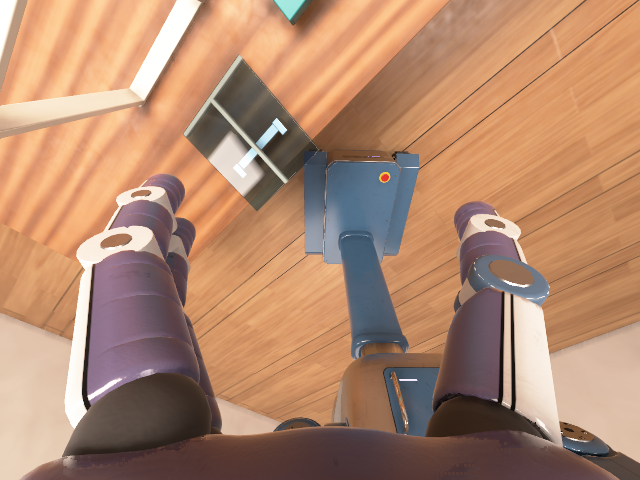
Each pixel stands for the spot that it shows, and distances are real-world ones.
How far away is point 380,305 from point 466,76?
1070 mm

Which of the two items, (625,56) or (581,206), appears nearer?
(625,56)

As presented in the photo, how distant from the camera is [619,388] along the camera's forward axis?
6.432 feet

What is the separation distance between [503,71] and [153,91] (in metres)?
1.359

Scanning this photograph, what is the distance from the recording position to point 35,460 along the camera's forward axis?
1.723 metres

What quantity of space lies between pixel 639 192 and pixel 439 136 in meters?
1.253

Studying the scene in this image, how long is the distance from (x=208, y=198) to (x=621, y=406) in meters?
3.137

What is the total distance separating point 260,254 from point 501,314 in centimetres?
167.5

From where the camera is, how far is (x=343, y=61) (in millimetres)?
447

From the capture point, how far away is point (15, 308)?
1966mm

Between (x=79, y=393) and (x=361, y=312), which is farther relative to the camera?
(x=361, y=312)

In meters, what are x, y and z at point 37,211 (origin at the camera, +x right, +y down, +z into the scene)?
(-0.680, -0.069, 0.612)

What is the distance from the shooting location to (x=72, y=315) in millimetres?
2017

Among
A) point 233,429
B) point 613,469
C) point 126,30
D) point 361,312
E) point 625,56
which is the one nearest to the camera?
point 613,469

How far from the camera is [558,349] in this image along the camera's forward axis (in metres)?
2.326

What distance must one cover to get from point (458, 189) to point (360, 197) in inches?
25.78

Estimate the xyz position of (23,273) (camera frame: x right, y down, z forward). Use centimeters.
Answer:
(-205.3, 23.2, 176.2)

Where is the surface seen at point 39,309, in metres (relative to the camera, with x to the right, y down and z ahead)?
(-2.177, 0.539, 1.974)

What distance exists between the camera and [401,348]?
747 millimetres

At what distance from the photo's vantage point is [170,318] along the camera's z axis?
5.3 centimetres

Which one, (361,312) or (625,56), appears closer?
(361,312)

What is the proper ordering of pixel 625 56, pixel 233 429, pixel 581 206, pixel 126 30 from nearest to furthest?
pixel 126 30
pixel 625 56
pixel 581 206
pixel 233 429

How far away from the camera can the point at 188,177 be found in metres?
0.566
